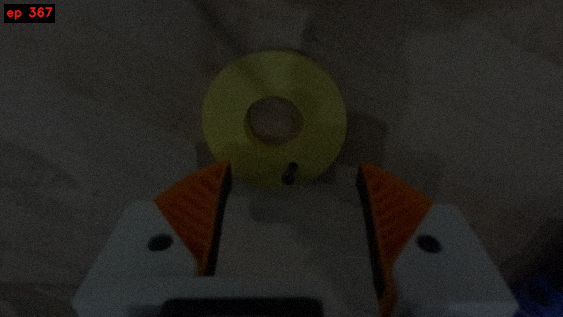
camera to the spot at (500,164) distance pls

219 mm

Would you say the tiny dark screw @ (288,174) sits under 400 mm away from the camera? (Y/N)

Y

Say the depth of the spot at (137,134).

221 mm

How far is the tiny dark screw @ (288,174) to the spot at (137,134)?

110 mm

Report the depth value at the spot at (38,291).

290 mm

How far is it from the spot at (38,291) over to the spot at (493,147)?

391 mm

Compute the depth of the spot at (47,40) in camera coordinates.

197 mm

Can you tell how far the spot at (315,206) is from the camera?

239 mm

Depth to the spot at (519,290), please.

242 mm

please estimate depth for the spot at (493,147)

214 mm

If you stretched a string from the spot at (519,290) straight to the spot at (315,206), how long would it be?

166 mm

